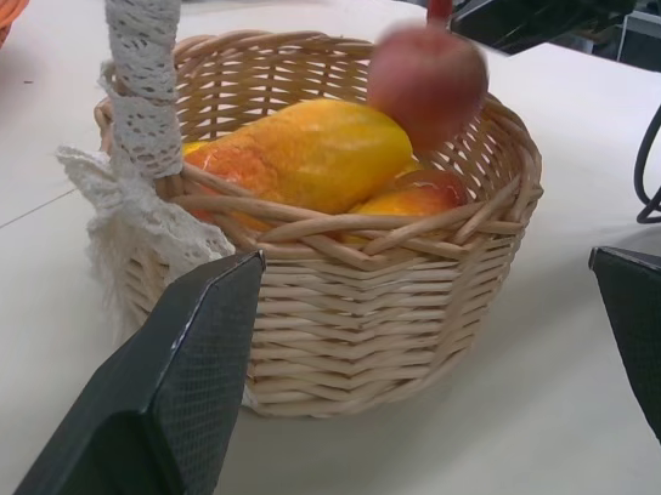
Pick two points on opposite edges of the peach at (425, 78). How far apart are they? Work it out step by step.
Real size ≈ 6.0 cm
Edges: (383, 37), (469, 121)
Apparent size = √((469 - 383)² + (121 - 37)²) = 120 px
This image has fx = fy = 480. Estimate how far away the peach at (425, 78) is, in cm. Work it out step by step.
Distance from the camera = focal length · real size / apparent size = 480 · 6.0 / 120 = 24.0 cm
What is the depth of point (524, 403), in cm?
22.5
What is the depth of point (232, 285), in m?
0.083
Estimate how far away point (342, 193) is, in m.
0.203
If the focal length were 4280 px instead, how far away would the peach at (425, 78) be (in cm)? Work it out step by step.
Distance from the camera = focal length · real size / apparent size = 4280 · 6.0 / 120 = 214.0 cm
